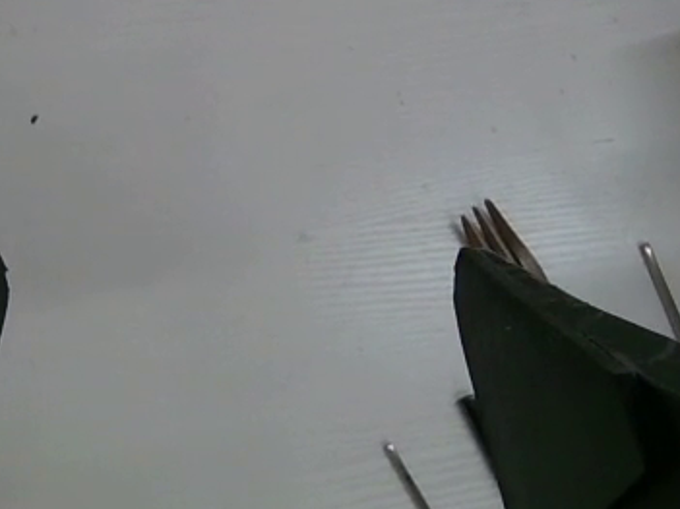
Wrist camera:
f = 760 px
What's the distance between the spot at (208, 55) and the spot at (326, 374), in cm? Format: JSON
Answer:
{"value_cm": 15.9}
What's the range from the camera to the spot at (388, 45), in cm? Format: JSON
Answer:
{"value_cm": 36.6}
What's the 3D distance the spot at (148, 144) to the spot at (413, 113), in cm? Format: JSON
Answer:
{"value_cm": 12.6}
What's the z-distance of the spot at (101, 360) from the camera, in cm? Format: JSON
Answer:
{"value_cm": 32.2}
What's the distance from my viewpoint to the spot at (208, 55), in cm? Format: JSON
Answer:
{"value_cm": 35.4}
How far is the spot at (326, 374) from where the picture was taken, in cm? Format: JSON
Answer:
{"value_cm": 33.3}
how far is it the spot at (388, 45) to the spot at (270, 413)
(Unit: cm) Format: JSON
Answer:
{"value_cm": 18.1}
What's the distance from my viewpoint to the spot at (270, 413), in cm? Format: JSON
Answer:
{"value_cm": 32.7}
